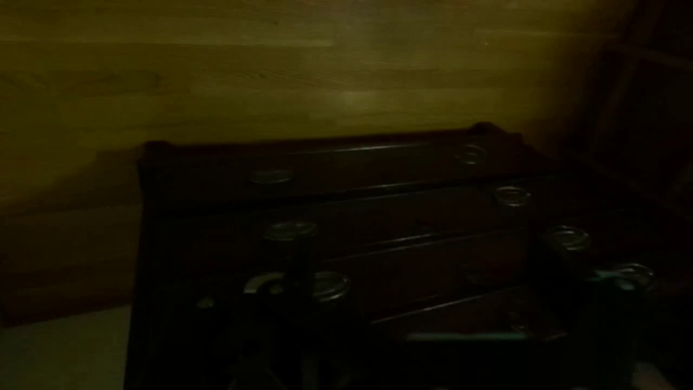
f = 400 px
Tell me the distance from the viewpoint to the surface at (299, 138). Reply in plain English.
=> Roughly 110.4 cm from the viewpoint.
Estimate depth: the surface at (82, 119). Reply in plain English.
=> The camera is 89.5 cm from the surface at (82, 119).
Could you check which is nearer to the camera, the surface at (238, 254) or the surface at (308, 85)? Reply in plain English.
=> That would be the surface at (238, 254).
Give me the depth of the surface at (202, 80). Reply in plain English.
=> Maybe 94.0 cm.
